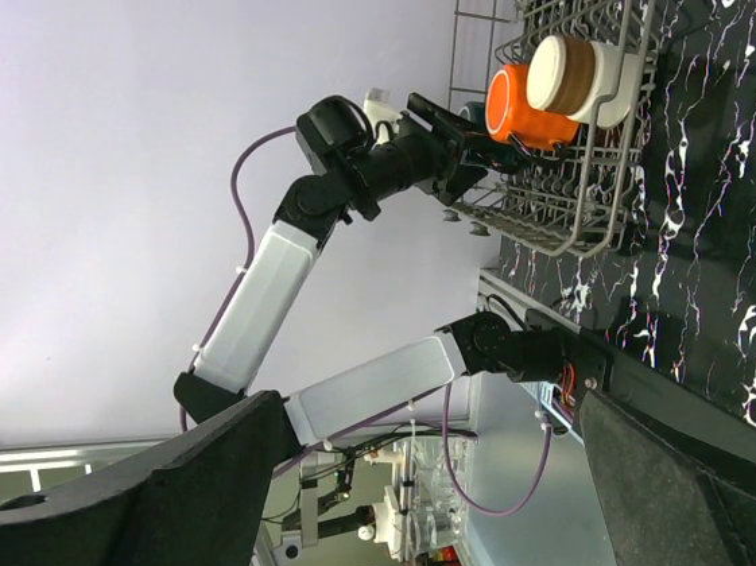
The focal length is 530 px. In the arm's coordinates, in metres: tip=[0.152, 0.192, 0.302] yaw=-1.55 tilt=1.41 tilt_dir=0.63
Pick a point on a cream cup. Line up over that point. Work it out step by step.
Cream cup: pixel (573, 74)
Going straight down, the gripper lands: right of the image
Gap right in the image ~ -0.258 m
Gap up in the image ~ 0.271 m
Image right, in the arm's axes = (cos(yaw), sin(yaw)) = (cos(-1.55), sin(-1.55)) = (0.021, -1.000)
Image up, in the arm's axes = (-sin(yaw), cos(yaw)) = (1.000, 0.021)
Move = gap right * image right + gap up * image up = -0.258 * (0.021, -1.000) + 0.271 * (1.000, 0.021) = (0.266, 0.264) m
Goal = tip + move = (0.152, 0.192) + (0.266, 0.264) = (0.418, 0.456) m
Length of the move = sqrt(0.266**2 + 0.264**2) = 0.375 m
Lined up to begin with (within 0.02 m)? 0.375 >= 0.02, so no
